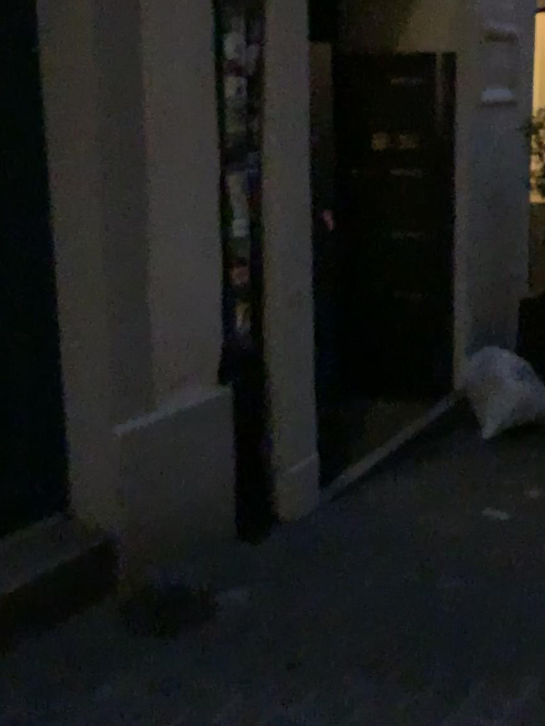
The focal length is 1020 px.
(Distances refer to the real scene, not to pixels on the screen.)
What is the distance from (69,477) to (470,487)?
1803mm

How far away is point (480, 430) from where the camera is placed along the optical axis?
492 cm

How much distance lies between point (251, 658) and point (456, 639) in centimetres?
56

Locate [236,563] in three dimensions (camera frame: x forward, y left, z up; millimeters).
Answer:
(3243, 109, -619)

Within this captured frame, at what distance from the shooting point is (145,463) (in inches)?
118

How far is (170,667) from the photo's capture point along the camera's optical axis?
259 cm

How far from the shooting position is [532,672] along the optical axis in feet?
8.60

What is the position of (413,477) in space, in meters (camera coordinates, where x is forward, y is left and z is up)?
(4.25, -0.58, -0.47)

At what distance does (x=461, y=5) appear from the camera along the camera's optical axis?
4.68 m

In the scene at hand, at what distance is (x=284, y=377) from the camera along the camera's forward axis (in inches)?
140

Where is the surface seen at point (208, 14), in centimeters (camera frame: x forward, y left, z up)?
(294, 19, 102)

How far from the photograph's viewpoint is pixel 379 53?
483 centimetres

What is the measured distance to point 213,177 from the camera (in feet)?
10.1

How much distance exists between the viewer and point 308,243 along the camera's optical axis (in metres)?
3.56

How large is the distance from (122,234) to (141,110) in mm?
344
